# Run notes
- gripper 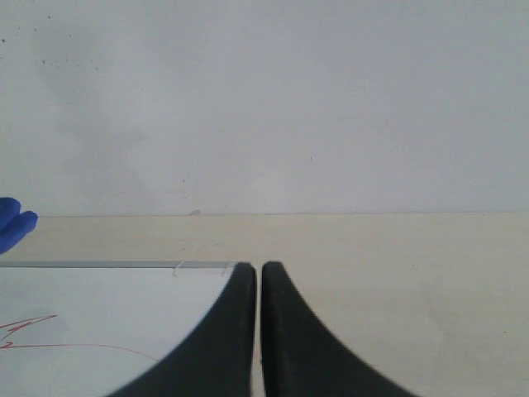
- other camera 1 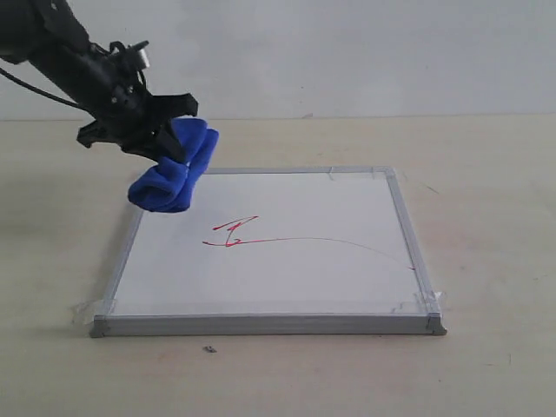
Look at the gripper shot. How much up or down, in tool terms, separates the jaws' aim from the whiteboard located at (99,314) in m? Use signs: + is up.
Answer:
-0.234
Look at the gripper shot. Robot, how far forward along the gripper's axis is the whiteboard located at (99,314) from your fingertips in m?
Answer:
0.287
